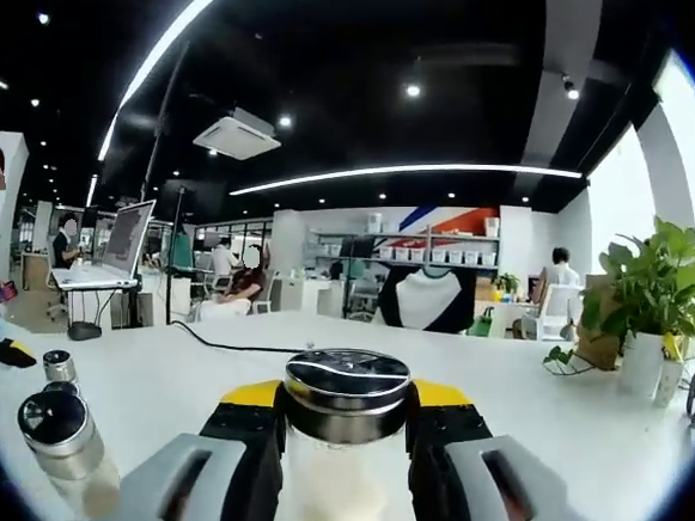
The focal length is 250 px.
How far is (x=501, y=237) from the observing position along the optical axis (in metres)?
4.138

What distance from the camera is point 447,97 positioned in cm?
222.4

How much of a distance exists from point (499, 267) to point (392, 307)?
153.59 inches

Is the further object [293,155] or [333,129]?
[293,155]

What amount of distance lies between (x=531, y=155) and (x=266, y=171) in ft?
15.603

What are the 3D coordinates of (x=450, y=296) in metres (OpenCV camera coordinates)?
(0.410, 0.143, 0.942)

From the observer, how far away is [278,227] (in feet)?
18.351

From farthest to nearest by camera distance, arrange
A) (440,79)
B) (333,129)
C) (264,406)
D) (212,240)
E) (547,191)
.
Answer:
(212,240) > (547,191) > (333,129) > (440,79) > (264,406)

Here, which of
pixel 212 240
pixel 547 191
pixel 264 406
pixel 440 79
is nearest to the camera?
pixel 264 406

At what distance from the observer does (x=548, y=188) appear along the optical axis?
3.542 meters

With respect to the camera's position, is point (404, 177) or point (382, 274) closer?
point (404, 177)

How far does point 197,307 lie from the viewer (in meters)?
1.737

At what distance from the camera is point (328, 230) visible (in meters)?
5.623

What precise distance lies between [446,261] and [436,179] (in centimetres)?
158.0

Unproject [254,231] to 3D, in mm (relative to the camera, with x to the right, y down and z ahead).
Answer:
(-2098, -671, 5402)

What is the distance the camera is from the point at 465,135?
2.883m

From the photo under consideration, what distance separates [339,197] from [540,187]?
4344mm

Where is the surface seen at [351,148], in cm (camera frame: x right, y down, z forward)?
(5.7, -178.2, 374.6)

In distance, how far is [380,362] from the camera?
10.7 cm

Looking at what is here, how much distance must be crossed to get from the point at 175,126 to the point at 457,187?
5.047m

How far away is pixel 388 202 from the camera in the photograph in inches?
221.60

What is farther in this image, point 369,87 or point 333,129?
point 333,129

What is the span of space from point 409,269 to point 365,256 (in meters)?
2.683
